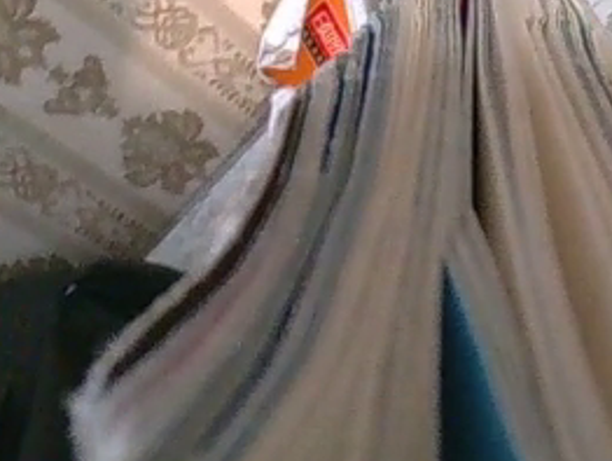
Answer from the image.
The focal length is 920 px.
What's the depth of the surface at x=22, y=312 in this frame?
Around 50.1cm.
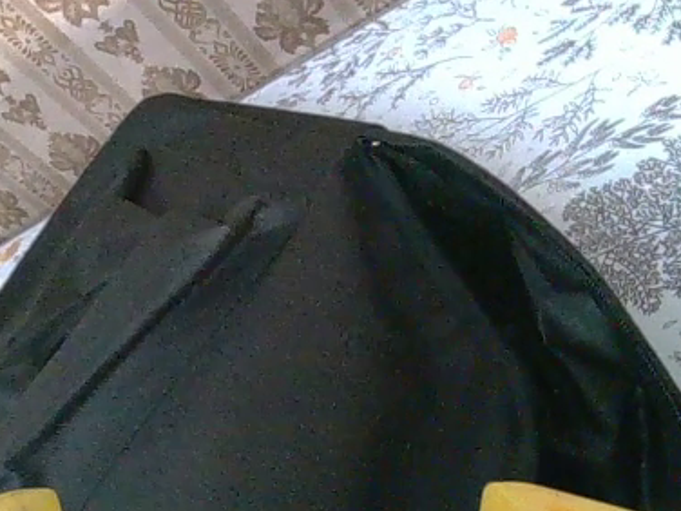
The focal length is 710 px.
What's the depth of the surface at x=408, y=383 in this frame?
Around 25.7cm.
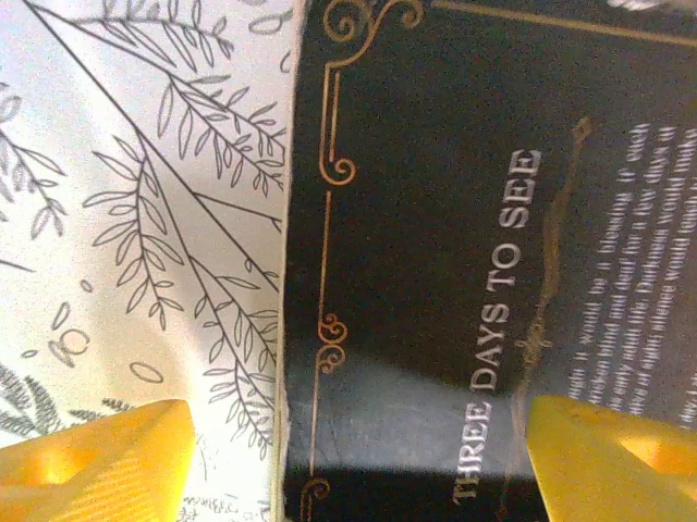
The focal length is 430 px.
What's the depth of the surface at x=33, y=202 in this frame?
Around 8.2cm.
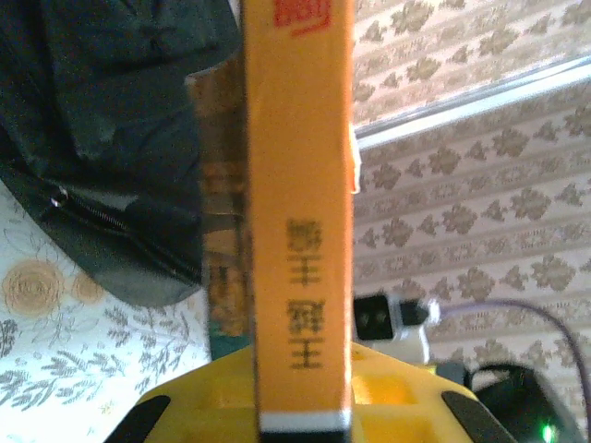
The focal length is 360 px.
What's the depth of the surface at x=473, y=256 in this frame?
Around 74.0cm.
